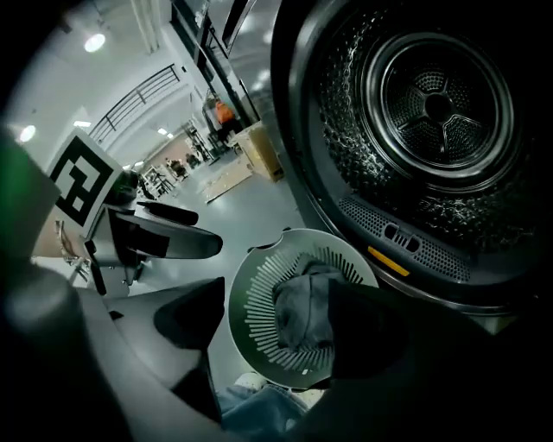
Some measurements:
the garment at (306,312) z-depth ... 30.6cm
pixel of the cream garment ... No cream garment in this image
